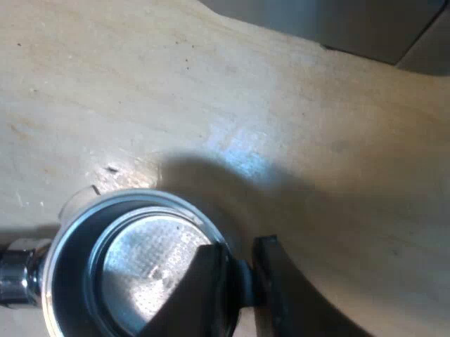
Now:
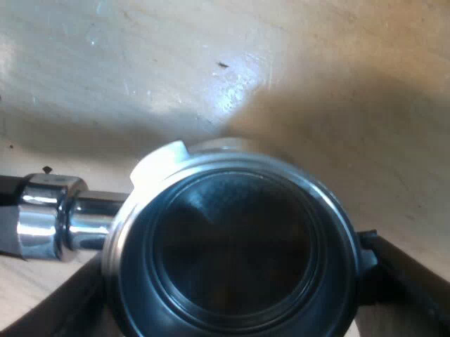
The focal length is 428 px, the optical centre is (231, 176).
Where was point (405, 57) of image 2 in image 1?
[291, 152]
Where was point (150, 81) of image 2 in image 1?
[43, 191]
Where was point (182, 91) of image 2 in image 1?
[75, 199]
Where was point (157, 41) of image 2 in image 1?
[46, 151]
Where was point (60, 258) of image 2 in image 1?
on the gripper
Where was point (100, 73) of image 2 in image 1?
out of view
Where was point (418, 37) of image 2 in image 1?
[301, 131]
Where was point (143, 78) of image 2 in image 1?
[35, 189]
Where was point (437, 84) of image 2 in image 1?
[329, 177]
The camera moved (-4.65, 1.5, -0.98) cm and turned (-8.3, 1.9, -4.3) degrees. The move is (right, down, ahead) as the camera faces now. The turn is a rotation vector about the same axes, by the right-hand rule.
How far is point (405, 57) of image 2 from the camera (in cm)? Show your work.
In image 1: (291, 152)
Lens distortion: small
With the camera's turn undone = (291, 152) rotated by (8.3, -1.9, 4.3) degrees = (282, 93)
Disparity in x = 282 - 405 = -123 px
Pixels from centre = 282 - 231 = 51 px
Depth = (focal length × move right - pixels from centre × move ahead) / disparity = (428 × (-4.65) - 51 × (-0.98)) / (-123) = (-1990.2 - (-49.98)) / (-123) = -1940.22 / (-123) = 15.8 cm
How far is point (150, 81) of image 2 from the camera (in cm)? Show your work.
In image 1: (43, 191)
Lens distortion: small
With the camera's turn undone = (43, 191) rotated by (8.3, -1.9, 4.3) degrees = (26, 114)
Disparity in x = 26 - 150 = -124 px
Pixels from centre = 26 - 231 = -205 px
Depth = (focal length × move right - pixels from centre × move ahead) / disparity = (428 × (-4.65) - (-205) × (-0.98)) / (-124) = (-1990.2 - 200.9) / (-124) = -2191.1 / (-124) = 17.7 cm
